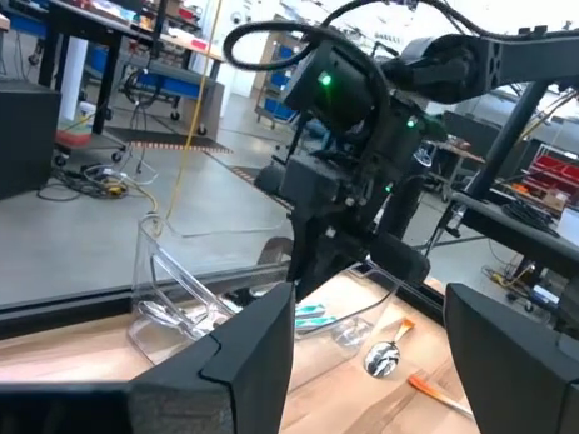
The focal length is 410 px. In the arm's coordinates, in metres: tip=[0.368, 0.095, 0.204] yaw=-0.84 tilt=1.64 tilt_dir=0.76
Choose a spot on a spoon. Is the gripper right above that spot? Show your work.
Spoon: at (383, 357)
Going straight down, the gripper lands: below the image
Offset right in the image ≈ 0.131 m
Offset up in the image ≈ 0.317 m
Image right, in the arm's axes = (cos(yaw), sin(yaw)) = (cos(-0.84), sin(-0.84)) = (0.667, -0.745)
Image up, in the arm's axes = (-sin(yaw), cos(yaw)) = (0.745, 0.667)
Move = offset right × image right + offset up × image up = 0.131 × (0.667, -0.745) + 0.317 × (0.745, 0.667) = (0.324, 0.114) m
New position = tip + move = (0.368, 0.095) + (0.324, 0.114) = (0.692, 0.209) m
Distance to move = √(0.324² + 0.114²) = 0.343 m
Lined up (within 0.02 m)? 0.343 ≥ 0.02, so no
